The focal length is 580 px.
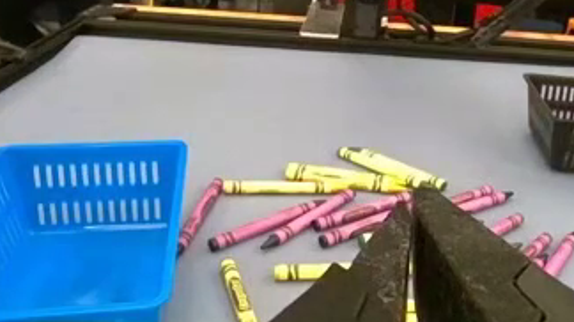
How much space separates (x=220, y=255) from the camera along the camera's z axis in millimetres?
361

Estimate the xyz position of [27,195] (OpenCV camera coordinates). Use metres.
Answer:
(-0.159, 0.020, 0.372)

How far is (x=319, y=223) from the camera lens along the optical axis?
384mm

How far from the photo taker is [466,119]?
54.7cm

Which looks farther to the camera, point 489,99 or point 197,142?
point 489,99

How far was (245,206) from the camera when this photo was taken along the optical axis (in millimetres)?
408

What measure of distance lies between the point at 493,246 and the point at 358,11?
66.6 cm

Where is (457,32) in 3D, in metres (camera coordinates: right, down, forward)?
(0.232, -0.174, 0.749)

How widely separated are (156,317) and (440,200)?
186mm

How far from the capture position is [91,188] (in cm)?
37.6

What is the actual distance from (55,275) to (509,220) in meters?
0.29

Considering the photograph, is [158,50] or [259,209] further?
[158,50]

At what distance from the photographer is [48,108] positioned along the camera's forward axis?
531mm

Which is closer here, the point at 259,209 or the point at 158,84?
the point at 259,209

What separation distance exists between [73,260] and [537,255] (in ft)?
0.94

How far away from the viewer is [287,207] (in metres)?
0.40

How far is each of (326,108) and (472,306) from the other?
49.3cm

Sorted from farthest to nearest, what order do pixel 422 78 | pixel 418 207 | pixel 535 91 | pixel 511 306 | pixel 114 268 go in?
1. pixel 422 78
2. pixel 535 91
3. pixel 114 268
4. pixel 418 207
5. pixel 511 306

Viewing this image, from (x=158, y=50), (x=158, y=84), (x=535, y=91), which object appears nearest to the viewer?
(x=535, y=91)

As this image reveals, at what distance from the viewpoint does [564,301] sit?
0.06m

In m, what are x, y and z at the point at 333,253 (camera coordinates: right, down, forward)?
(0.030, 0.058, 0.365)

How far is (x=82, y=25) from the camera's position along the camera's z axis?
2.397 ft

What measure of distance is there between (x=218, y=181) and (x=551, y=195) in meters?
0.25
